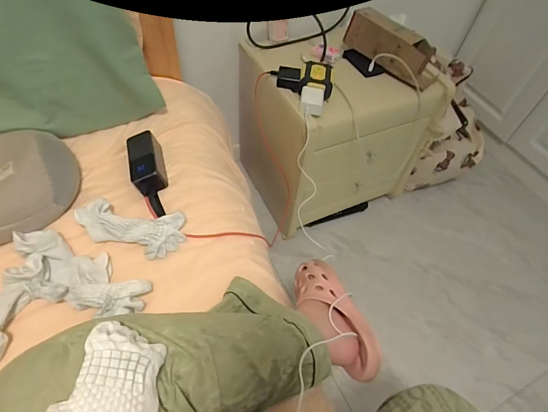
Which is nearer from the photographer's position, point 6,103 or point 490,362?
point 6,103

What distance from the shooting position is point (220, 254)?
0.632 m

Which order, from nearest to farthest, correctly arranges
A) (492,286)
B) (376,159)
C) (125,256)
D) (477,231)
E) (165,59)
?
(125,256) < (165,59) < (376,159) < (492,286) < (477,231)

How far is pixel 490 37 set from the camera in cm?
140.8

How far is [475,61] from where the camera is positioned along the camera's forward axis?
148.4cm

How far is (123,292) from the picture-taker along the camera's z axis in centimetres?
52.9

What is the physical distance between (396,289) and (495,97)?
934mm

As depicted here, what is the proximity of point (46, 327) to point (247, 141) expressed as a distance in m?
0.852

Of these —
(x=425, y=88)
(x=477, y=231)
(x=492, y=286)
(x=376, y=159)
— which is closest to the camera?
(x=425, y=88)

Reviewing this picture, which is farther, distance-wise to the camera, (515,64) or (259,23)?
(515,64)

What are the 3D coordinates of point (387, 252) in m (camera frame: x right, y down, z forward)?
(0.389, 0.158, 1.217)

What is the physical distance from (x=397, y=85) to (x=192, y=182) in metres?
0.619

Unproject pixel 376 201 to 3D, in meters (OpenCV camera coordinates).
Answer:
(0.385, -0.018, 1.330)

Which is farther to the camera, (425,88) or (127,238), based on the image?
(425,88)

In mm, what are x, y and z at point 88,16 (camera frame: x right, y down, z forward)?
(-315, -322, 603)

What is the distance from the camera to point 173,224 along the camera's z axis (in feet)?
2.021

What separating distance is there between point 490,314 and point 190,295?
1017mm

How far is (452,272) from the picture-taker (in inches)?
46.62

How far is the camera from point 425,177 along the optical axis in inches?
50.53

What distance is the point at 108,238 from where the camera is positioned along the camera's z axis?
597 millimetres

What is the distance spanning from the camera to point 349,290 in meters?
1.150

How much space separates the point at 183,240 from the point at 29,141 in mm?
310

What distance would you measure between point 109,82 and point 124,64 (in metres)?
0.047
